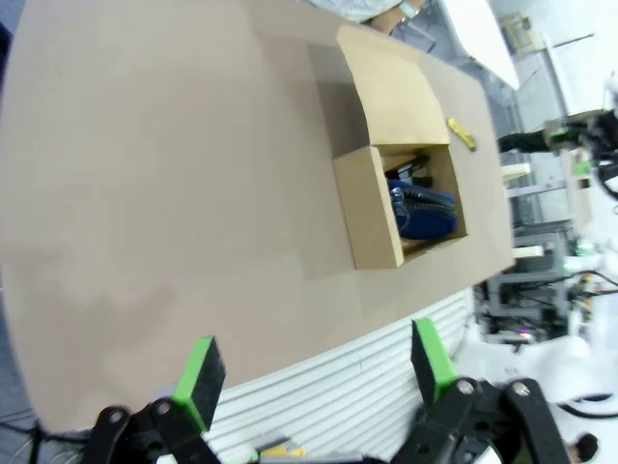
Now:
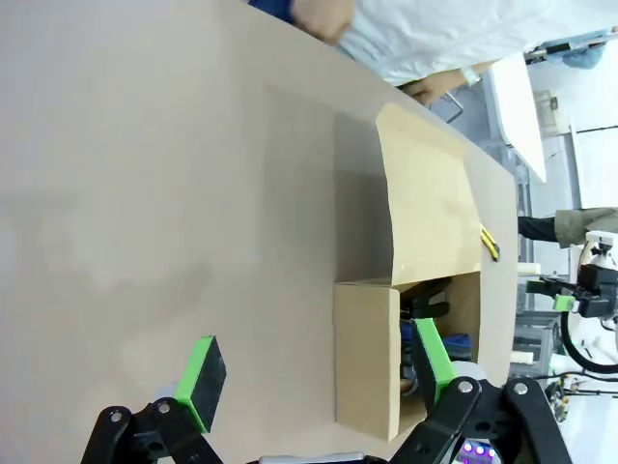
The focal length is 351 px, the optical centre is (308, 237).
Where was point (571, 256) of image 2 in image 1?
[563, 161]
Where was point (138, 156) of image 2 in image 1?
[181, 84]
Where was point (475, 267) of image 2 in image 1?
[442, 140]
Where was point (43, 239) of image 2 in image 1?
[127, 142]
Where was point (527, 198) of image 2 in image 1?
[517, 117]
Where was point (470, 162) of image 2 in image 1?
[432, 71]
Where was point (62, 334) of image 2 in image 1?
[147, 203]
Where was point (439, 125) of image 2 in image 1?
[396, 43]
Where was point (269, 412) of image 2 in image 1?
[302, 257]
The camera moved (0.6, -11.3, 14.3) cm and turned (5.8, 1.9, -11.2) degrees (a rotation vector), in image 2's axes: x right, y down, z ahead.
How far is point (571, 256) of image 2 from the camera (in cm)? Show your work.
In image 1: (563, 161)
Lens distortion: too large to triangulate
Estimated depth ≈ 181.0 cm
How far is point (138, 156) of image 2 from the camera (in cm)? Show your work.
In image 1: (181, 84)
Lens distortion: too large to triangulate
Estimated depth ≈ 26.9 cm
